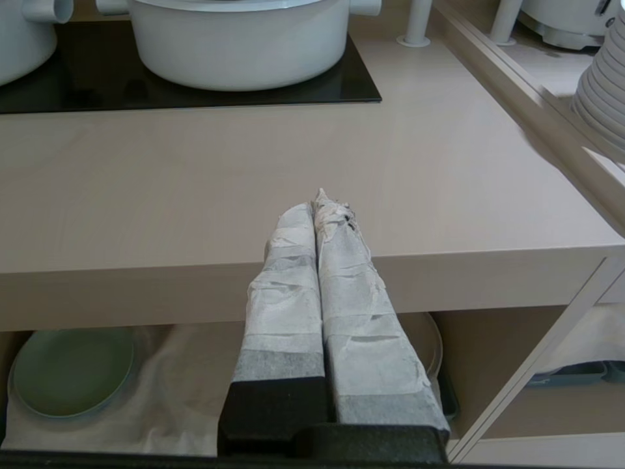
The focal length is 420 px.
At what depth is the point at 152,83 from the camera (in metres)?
0.551

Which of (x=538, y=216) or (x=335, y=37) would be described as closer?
(x=538, y=216)

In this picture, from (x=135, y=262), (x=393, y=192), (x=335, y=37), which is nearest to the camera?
(x=135, y=262)

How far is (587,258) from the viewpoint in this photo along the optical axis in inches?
14.73

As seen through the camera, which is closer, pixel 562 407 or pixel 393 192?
pixel 393 192

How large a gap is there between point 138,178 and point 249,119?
0.503 ft

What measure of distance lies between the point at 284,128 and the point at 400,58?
259 millimetres

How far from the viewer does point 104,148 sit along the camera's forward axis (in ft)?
1.439

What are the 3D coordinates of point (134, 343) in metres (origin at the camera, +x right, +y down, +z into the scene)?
(-0.311, 0.190, 0.706)

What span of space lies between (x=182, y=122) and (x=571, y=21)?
1.907ft

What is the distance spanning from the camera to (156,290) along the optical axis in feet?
1.107

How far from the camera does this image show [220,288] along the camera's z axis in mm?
343

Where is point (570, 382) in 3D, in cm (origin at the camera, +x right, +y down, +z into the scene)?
(44.1, 25.3, 74.8)

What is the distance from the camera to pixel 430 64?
0.614 metres

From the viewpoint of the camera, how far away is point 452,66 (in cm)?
60.7

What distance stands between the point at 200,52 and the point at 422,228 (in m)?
0.339

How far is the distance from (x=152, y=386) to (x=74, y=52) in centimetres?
54.6

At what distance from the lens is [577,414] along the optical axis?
71.6cm

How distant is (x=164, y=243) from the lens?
34.1cm

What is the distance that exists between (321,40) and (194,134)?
0.206 metres

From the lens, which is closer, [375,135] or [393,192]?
[393,192]

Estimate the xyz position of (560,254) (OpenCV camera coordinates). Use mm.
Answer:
(206, 17, 364)

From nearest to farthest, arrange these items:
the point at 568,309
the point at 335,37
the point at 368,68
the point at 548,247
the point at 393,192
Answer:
the point at 548,247 < the point at 393,192 < the point at 568,309 < the point at 335,37 < the point at 368,68
